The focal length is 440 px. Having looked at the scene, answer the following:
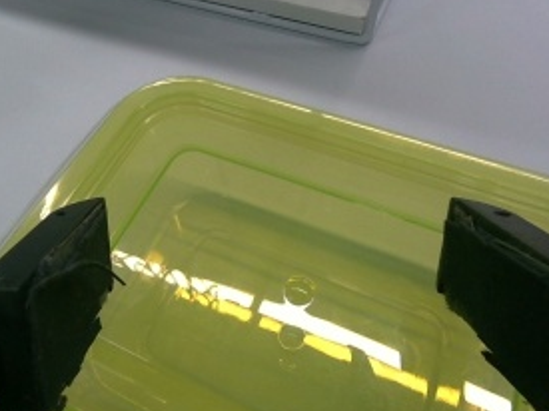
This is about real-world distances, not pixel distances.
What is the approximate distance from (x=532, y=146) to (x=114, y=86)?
195 millimetres

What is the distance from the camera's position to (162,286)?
0.16m

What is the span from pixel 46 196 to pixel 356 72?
15.6 centimetres

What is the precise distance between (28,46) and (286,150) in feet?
0.53

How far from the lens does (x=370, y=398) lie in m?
0.14

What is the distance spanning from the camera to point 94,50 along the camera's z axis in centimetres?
22.6

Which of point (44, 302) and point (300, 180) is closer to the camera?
point (44, 302)

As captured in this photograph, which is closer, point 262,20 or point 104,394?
point 104,394

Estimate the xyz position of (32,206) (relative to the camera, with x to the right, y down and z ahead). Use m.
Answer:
(-0.103, 0.000, 0.176)

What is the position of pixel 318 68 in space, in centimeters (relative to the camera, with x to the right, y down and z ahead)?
(2.2, -6.9, 21.9)

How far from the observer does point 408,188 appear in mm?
183

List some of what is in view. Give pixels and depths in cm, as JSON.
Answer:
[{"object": "green container", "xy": [334, 288], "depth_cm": 16.0}]

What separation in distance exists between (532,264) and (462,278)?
0.02 m

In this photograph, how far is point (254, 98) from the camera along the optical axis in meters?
0.21

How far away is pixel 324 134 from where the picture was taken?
0.20 m

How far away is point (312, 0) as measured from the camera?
0.22m

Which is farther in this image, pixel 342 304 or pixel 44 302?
pixel 342 304

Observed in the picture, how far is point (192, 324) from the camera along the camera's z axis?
153 millimetres
